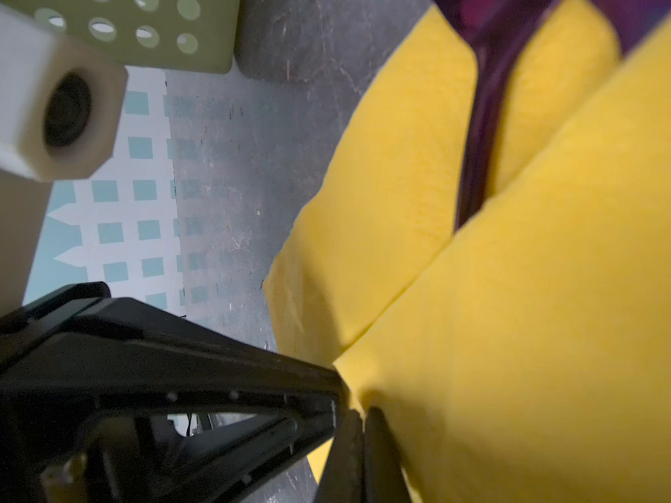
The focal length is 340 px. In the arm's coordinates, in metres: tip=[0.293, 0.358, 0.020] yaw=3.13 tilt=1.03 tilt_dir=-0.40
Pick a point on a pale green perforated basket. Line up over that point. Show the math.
Pale green perforated basket: at (148, 4)
Spot straight below the gripper: (363, 431)
Offset right in the picture: about -0.098 m
Offset up in the picture: about 0.132 m
Picture right, in the arm's axes = (cos(yaw), sin(yaw)) = (cos(3.13), sin(3.13)) = (-1.000, 0.012)
Picture up, in the arm's axes = (-sin(yaw), cos(yaw)) = (-0.012, -1.000)
Move = offset right * picture right + offset up * picture up = -0.098 * (-1.000, 0.012) + 0.132 * (-0.012, -1.000) = (0.096, -0.133) m
Target = tip + move = (0.293, 0.358) + (0.096, -0.133) = (0.389, 0.225) m
Length of the move = sqrt(0.096^2 + (-0.133)^2) = 0.164 m
Lined up before moving (within 0.02 m)? 0.164 >= 0.02, so no
